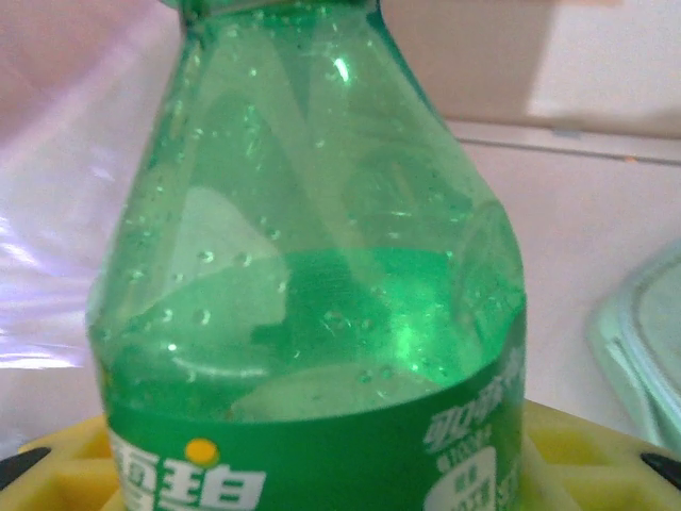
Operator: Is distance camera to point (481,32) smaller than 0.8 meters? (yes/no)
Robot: Yes
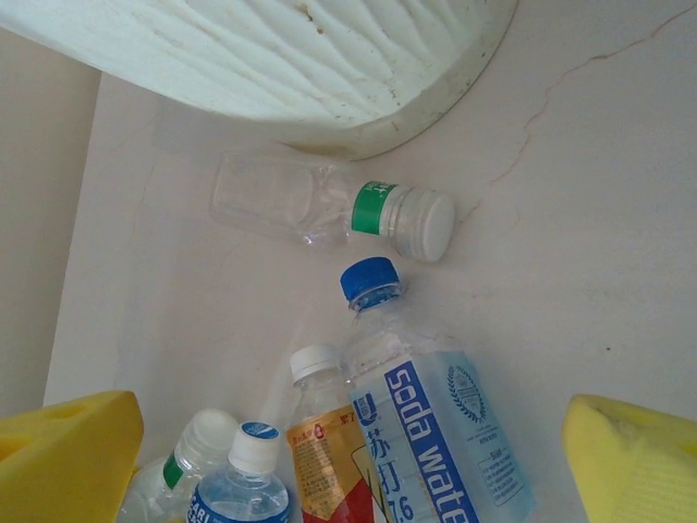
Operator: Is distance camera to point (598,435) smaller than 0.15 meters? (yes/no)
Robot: Yes
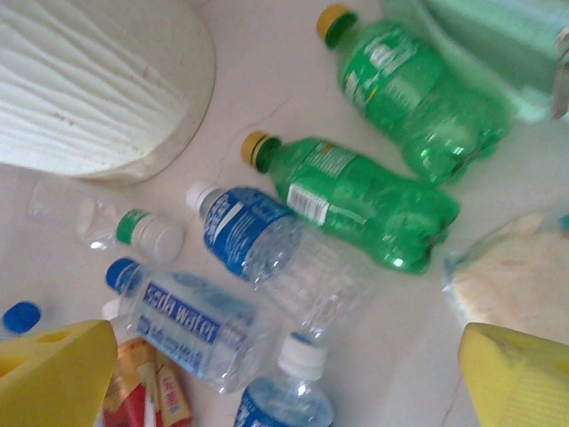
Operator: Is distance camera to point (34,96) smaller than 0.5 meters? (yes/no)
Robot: Yes
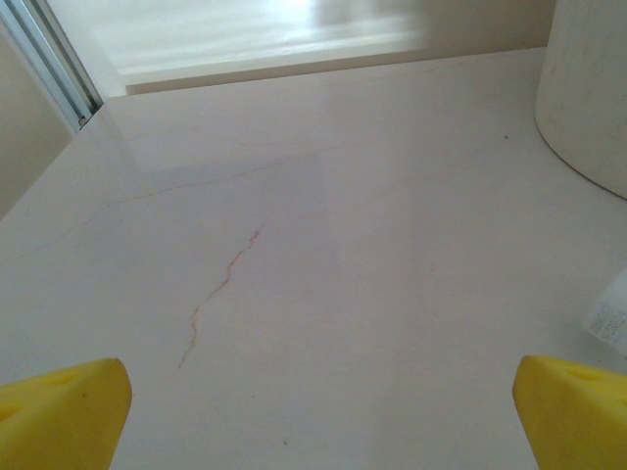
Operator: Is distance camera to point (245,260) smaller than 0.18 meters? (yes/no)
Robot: No
